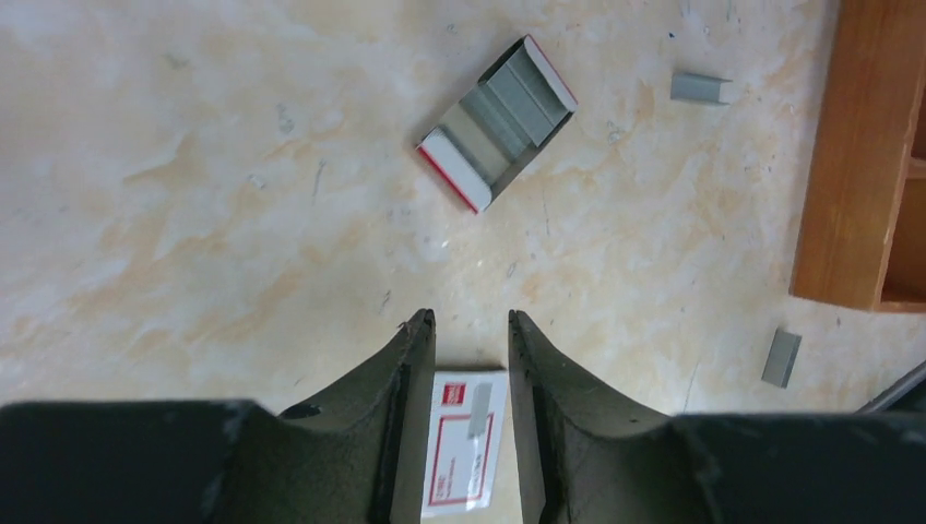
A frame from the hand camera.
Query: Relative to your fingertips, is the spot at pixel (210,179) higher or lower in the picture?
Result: The spot at pixel (210,179) is higher in the picture.
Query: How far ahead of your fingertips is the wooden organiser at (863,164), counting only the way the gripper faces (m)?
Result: That'd be 0.14 m.
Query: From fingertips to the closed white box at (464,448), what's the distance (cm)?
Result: I'd put it at 9 cm.
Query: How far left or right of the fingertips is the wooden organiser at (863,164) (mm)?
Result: Probably 231 mm right.
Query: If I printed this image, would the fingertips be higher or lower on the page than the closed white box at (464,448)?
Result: The fingertips are higher in the image.
